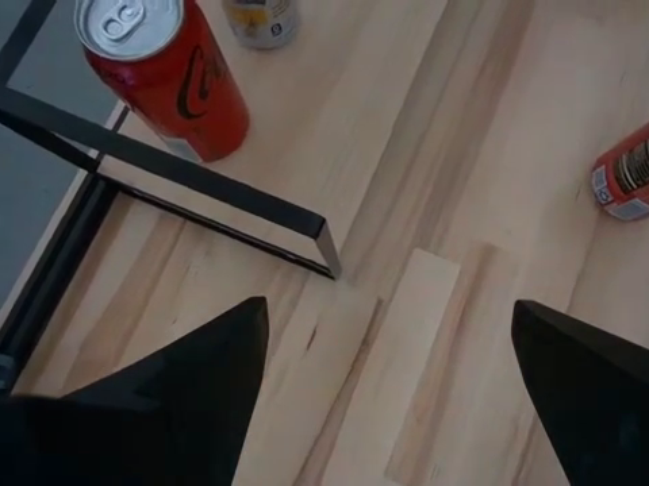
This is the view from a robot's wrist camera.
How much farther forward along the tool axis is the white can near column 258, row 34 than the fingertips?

Around 26.5cm to go.

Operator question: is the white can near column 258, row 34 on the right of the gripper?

No.

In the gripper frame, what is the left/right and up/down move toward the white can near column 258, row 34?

Move 8.9cm left and 9.4cm up.

